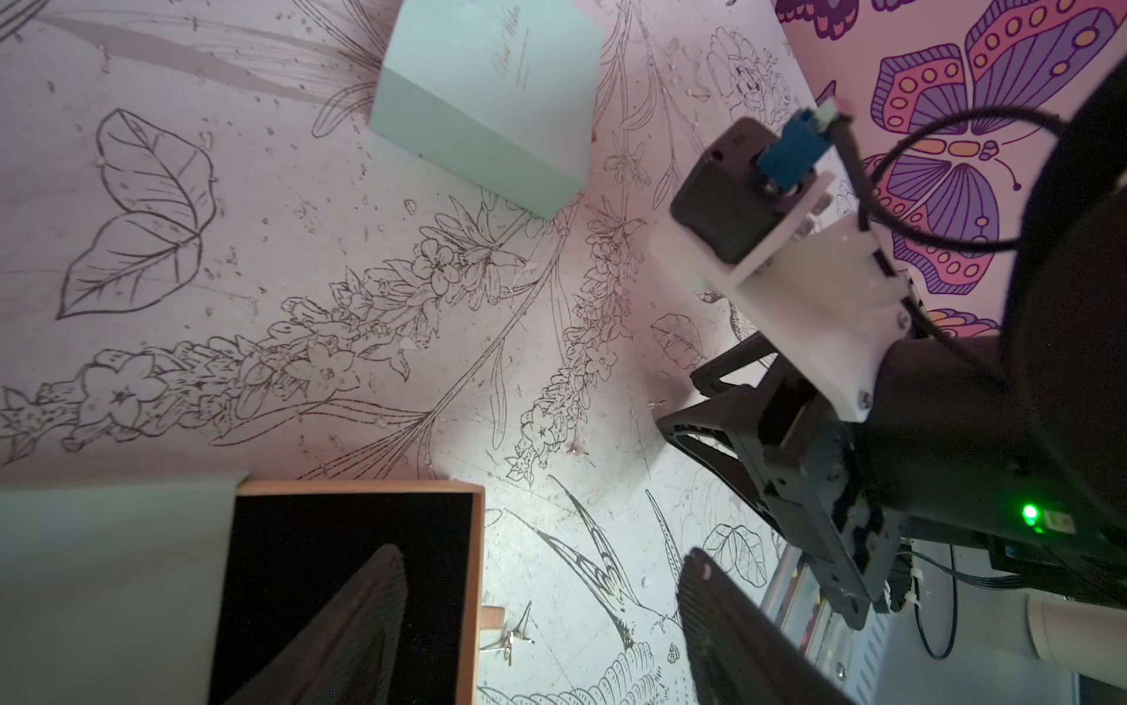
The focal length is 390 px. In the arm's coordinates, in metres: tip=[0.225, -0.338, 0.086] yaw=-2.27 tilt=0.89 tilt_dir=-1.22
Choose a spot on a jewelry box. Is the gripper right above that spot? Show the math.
Jewelry box: at (110, 580)
Where the gripper would land: (472, 539)
Offset right in the image ≈ -0.086 m
Offset up in the image ≈ 0.000 m
Image right, in the arm's axes = (cos(yaw), sin(yaw)) = (cos(-2.27), sin(-2.27)) = (-0.644, -0.765)
Image up, in the arm's axes = (-sin(yaw), cos(yaw)) = (0.765, -0.644)
Move = offset right * image right + offset up * image up = -0.086 * (-0.644, -0.765) + 0.000 * (0.765, -0.644) = (0.055, 0.066) m
Goal = tip + move = (0.225, -0.338) + (0.055, 0.066) = (0.280, -0.272) m
Length of the move = sqrt(0.055^2 + 0.066^2) = 0.086 m
Lined up (within 0.02 m)? 0.086 >= 0.02, so no
